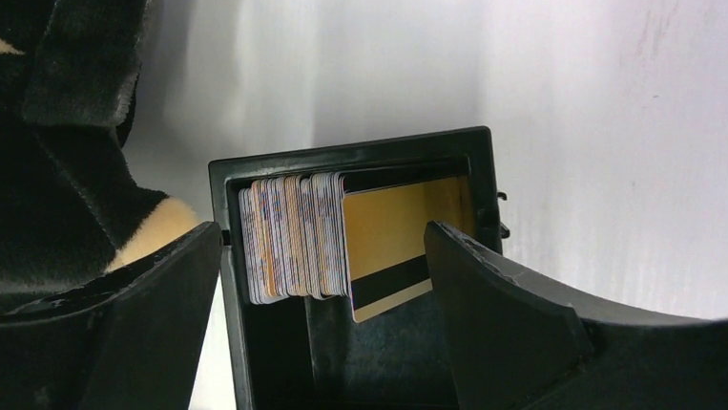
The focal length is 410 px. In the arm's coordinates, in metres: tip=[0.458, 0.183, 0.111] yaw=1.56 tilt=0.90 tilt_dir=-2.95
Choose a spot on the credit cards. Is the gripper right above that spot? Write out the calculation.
Credit cards: at (291, 238)
Spot straight below the gripper: (337, 220)
Error right in the image ≈ -0.022 m
Error up in the image ≈ -0.009 m
Image right, in the arm's axes = (cos(yaw), sin(yaw)) = (cos(1.56), sin(1.56)) = (0.011, 1.000)
Image up, in the arm's axes = (-sin(yaw), cos(yaw)) = (-1.000, 0.011)
Move = error right · image right + error up · image up = -0.022 · (0.011, 1.000) + (-0.009) · (-1.000, 0.011) = (0.009, -0.022) m
Target = tip + move = (0.458, 0.183) + (0.009, -0.022) = (0.467, 0.161) m
Length of the move = √(0.009² + (-0.022)²) = 0.024 m
Lined up (within 0.02 m)? 0.024 ≥ 0.02, so no
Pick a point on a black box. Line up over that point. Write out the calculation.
Black box: at (353, 147)
Spot straight below the gripper: (337, 220)
Error right in the image ≈ 0.007 m
Error up in the image ≈ 0.031 m
Image right, in the arm's axes = (cos(yaw), sin(yaw)) = (cos(1.56), sin(1.56)) = (0.011, 1.000)
Image up, in the arm's axes = (-sin(yaw), cos(yaw)) = (-1.000, 0.011)
Move = error right · image right + error up · image up = 0.007 · (0.011, 1.000) + 0.031 · (-1.000, 0.011) = (-0.031, 0.007) m
Target = tip + move = (0.458, 0.183) + (-0.031, 0.007) = (0.427, 0.190) m
Length of the move = √((-0.031)² + 0.007²) = 0.032 m
Already lined up (within 0.02 m)? 0.032 ≥ 0.02, so no
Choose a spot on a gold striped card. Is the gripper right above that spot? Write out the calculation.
Gold striped card: at (397, 248)
Spot straight below the gripper: (337, 220)
Error right in the image ≈ 0.023 m
Error up in the image ≈ -0.014 m
Image right, in the arm's axes = (cos(yaw), sin(yaw)) = (cos(1.56), sin(1.56)) = (0.011, 1.000)
Image up, in the arm's axes = (-sin(yaw), cos(yaw)) = (-1.000, 0.011)
Move = error right · image right + error up · image up = 0.023 · (0.011, 1.000) + (-0.014) · (-1.000, 0.011) = (0.014, 0.023) m
Target = tip + move = (0.458, 0.183) + (0.014, 0.023) = (0.472, 0.206) m
Length of the move = √(0.014² + 0.023²) = 0.027 m
Lined up (within 0.02 m)? 0.027 ≥ 0.02, so no
